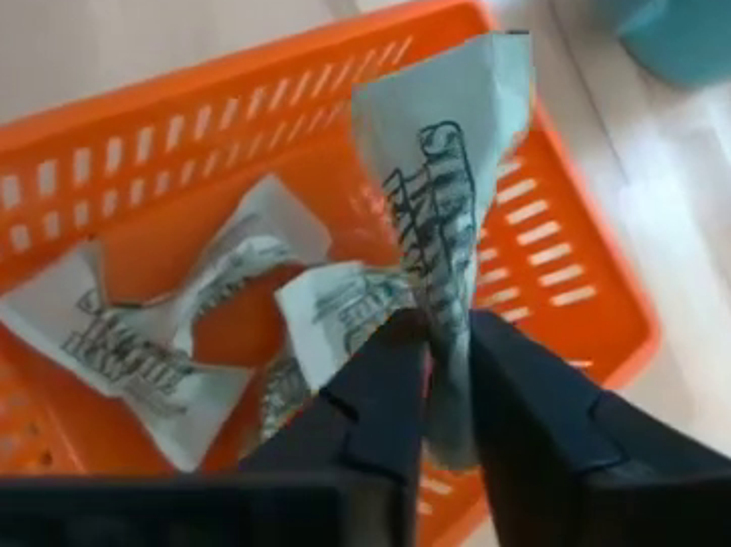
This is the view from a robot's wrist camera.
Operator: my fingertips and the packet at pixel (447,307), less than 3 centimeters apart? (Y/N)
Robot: Y.
